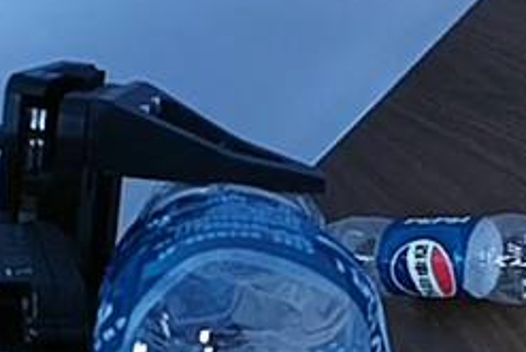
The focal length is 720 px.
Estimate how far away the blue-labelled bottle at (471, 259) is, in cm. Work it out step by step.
Real size ≈ 5.4 cm
Edges: (471, 216), (471, 295)
Apparent size = 295 − 216 = 79 px
Depth = focal length × real size / apparent size = 720 × 5.4 / 79 = 49.2 cm
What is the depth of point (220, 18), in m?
0.720
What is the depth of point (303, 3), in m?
0.744
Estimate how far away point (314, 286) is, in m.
0.138
